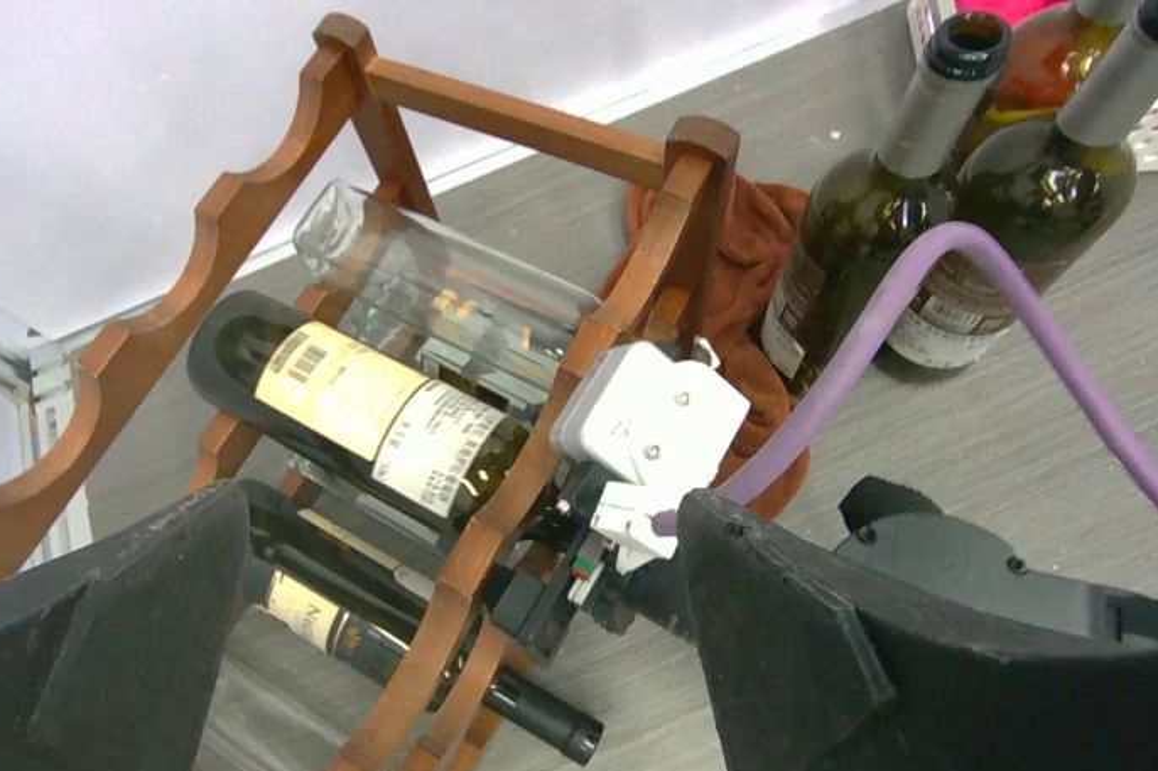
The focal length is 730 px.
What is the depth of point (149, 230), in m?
0.636
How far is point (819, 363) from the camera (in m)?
0.478
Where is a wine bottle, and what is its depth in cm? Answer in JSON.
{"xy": [380, 422], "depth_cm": 37.9}
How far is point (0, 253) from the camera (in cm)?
60.5
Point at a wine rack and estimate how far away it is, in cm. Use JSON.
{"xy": [360, 85], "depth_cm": 40.5}
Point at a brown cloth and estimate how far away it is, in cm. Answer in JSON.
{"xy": [768, 203], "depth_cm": 57.3}
